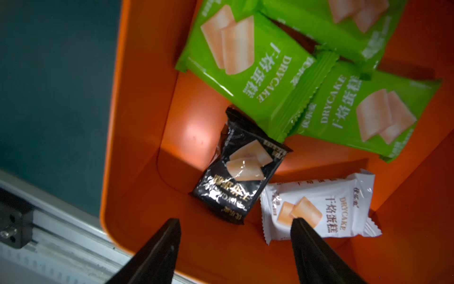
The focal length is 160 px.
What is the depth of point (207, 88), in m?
0.115
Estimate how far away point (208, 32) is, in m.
0.087
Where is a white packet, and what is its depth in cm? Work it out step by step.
Pixel: (319, 208)
Edge pixels: (262, 215), (370, 203)
Span in pixels = sqrt((370 - 262)^2 + (215 - 203)^2) = 109 px
Real span ≈ 8.0 cm
Depth = focal length * real span / span in pixels = 160 * 8.0 / 109 = 11.7 cm
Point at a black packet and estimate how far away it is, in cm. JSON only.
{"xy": [240, 172], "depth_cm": 11.2}
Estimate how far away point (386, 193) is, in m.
0.125
